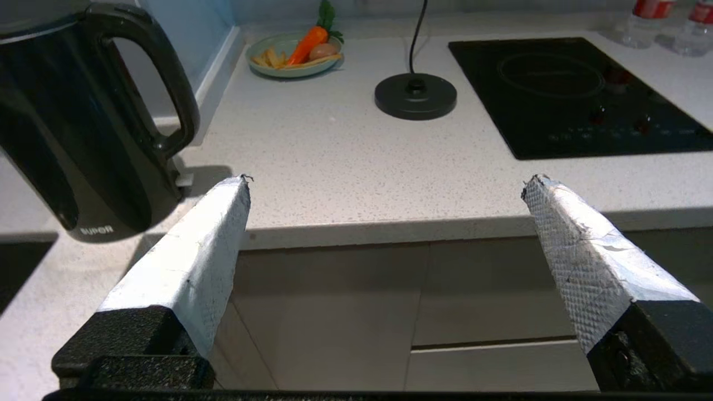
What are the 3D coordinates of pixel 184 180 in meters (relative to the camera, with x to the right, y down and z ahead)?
(-0.219, -0.033, 0.453)

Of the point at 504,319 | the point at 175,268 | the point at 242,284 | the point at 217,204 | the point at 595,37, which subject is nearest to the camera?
the point at 175,268

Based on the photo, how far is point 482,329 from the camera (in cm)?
70.3

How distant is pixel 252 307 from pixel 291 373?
0.298 m

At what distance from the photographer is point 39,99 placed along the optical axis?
307 millimetres

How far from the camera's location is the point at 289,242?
1.477ft

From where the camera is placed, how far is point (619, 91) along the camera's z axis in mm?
639

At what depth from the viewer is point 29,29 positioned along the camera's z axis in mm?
280

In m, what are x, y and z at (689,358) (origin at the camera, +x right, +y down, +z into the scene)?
(0.056, 0.026, 0.061)

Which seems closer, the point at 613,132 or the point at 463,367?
the point at 613,132

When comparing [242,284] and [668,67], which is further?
[668,67]

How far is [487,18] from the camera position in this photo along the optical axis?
0.861 m

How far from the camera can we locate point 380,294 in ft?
1.939

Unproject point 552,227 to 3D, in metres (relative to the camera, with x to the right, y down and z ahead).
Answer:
(0.055, 0.006, 0.101)

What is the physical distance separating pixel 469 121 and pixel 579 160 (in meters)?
0.172

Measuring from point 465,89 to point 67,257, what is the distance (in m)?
0.654

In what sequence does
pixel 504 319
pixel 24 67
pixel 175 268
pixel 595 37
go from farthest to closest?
pixel 595 37 → pixel 504 319 → pixel 24 67 → pixel 175 268

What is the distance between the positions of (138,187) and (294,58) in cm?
44.8

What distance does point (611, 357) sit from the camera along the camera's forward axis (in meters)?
0.078

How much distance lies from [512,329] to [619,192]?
35.4cm

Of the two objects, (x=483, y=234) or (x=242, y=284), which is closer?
(x=483, y=234)

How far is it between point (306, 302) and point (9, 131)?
0.425 metres

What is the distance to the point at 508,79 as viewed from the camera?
68.1cm
